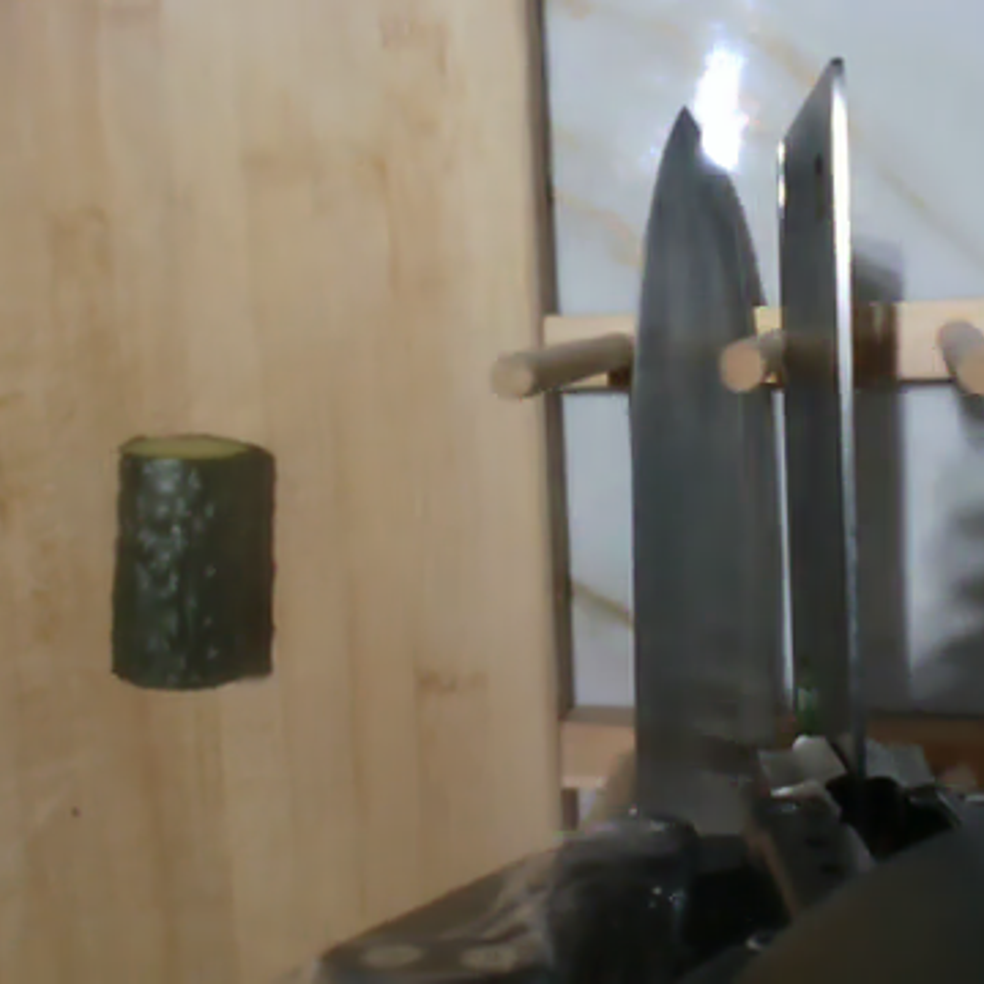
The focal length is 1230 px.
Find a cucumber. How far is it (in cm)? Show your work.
Pixel: (189, 632)
Opposite edges: (191, 687), (195, 436)
Apparent span = √((195 - 191)² + (687 - 436)²) = 251 px
True span ≈ 6.6 cm
Distance from the camera = focal length · true span / apparent span = 1230 · 6.6 / 251 = 32.3 cm
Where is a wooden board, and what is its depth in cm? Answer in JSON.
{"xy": [135, 217], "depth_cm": 33.7}
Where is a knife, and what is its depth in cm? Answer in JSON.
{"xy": [706, 548], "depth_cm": 30.8}
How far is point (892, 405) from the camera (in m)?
0.331
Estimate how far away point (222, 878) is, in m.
0.360
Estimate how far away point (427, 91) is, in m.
0.319
